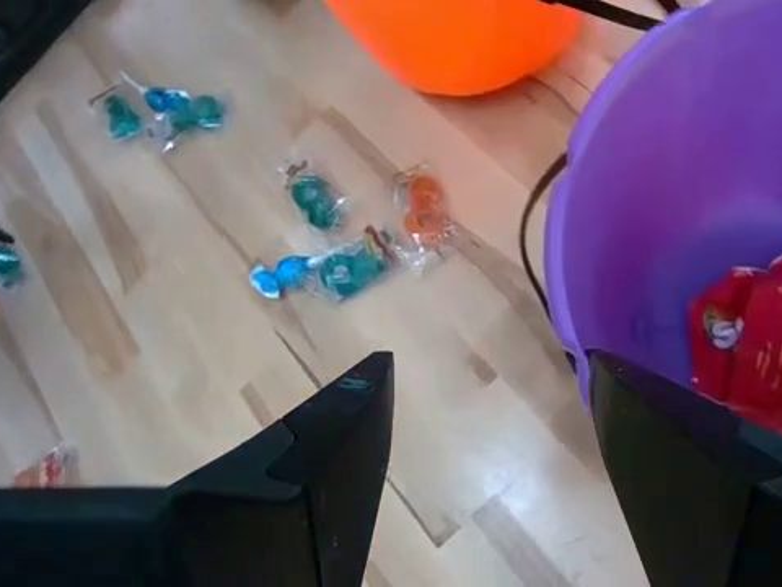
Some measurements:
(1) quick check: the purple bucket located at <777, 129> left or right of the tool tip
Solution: right
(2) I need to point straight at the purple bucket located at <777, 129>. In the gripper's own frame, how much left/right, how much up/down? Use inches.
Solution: right: 5.0 / up: 1.6
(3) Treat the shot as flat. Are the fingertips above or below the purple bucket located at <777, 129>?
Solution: below
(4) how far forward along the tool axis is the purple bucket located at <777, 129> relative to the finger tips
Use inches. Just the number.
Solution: 5.4
